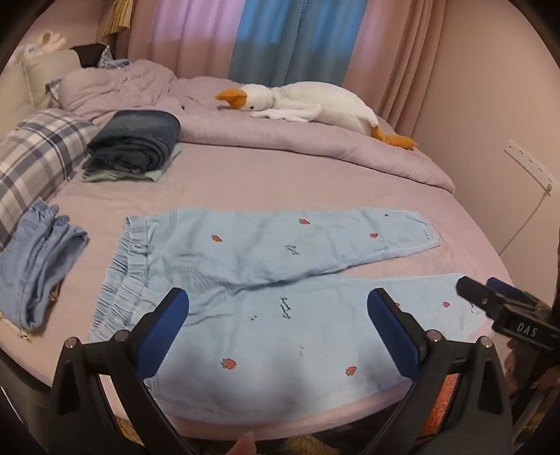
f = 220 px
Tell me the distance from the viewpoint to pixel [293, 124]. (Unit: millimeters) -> It's roughly 668 millimeters from the lens.
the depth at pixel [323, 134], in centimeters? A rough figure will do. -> It's roughly 67 centimeters from the lens.
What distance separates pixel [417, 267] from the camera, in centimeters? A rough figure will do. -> 38 centimeters.
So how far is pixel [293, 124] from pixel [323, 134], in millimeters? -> approx 107 millimeters
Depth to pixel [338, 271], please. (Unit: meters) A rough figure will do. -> That's 0.34 meters.
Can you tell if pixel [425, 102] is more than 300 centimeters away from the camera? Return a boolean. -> False
